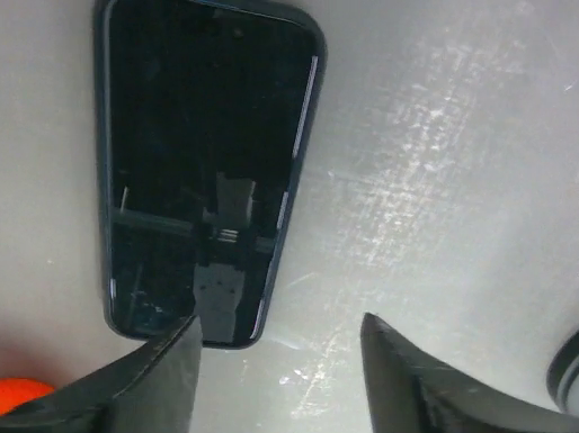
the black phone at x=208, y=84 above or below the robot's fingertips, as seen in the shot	above
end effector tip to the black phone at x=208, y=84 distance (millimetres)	86
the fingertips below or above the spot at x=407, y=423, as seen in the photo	above
